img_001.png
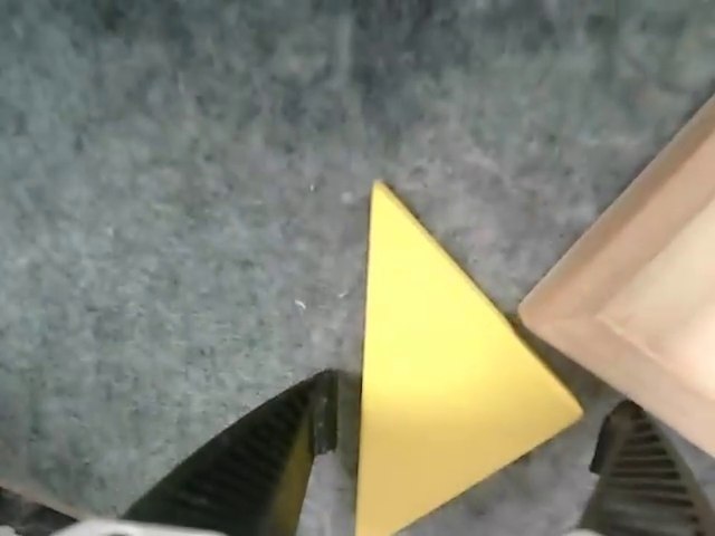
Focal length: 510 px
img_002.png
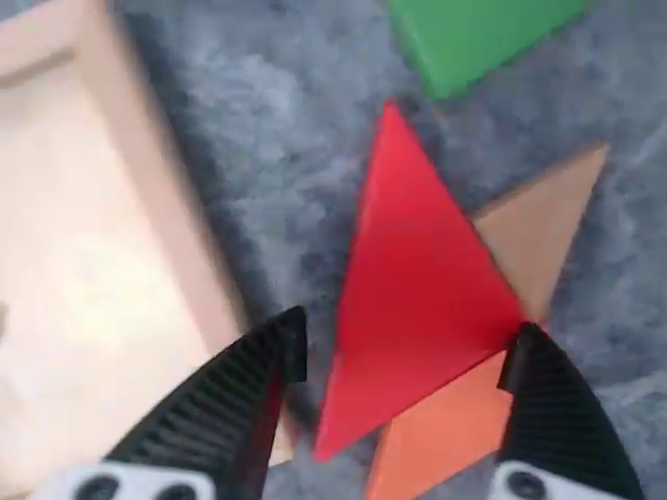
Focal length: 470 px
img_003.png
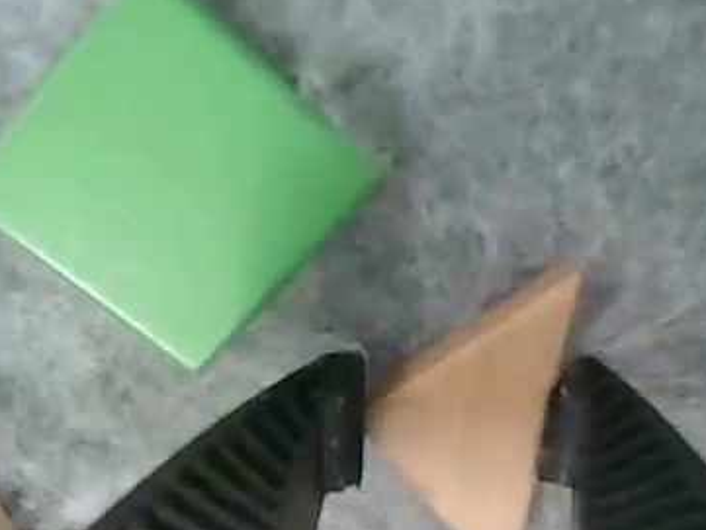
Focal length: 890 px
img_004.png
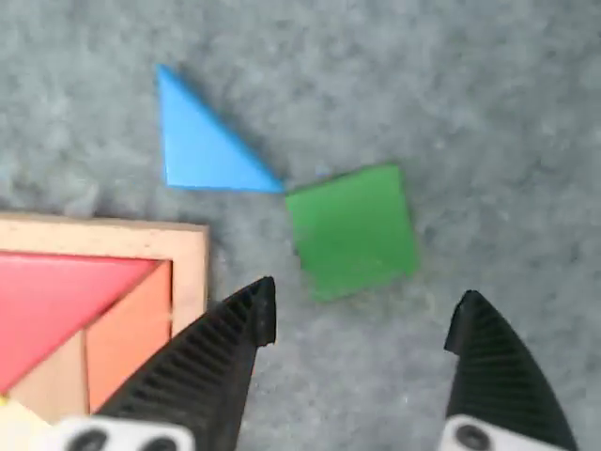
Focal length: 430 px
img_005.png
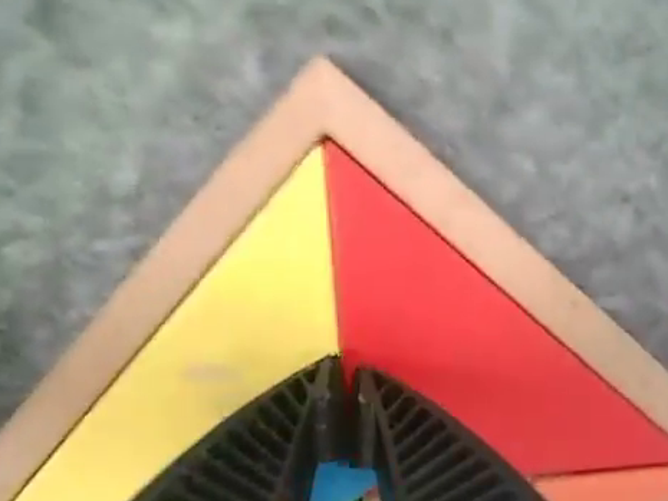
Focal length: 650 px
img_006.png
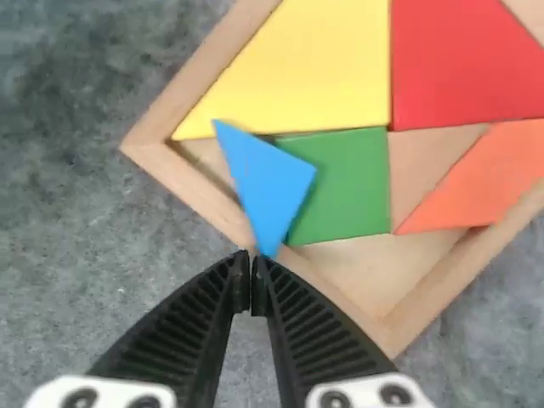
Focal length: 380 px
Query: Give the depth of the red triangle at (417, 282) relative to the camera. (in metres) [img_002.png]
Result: approximately 0.121 m
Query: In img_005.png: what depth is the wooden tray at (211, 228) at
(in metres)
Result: approximately 0.129 m
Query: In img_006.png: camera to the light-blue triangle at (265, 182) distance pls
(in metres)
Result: approximately 0.130 m
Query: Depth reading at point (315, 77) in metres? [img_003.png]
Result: approximately 0.122 m
